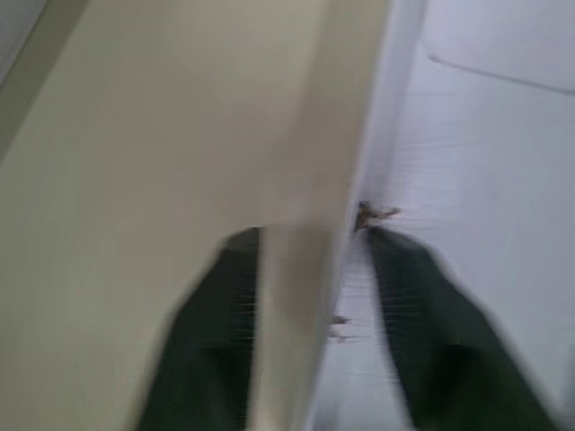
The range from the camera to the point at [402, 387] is 7.2 centimetres.
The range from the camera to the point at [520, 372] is 6.2 centimetres.
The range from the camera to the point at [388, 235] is 9.1 centimetres.
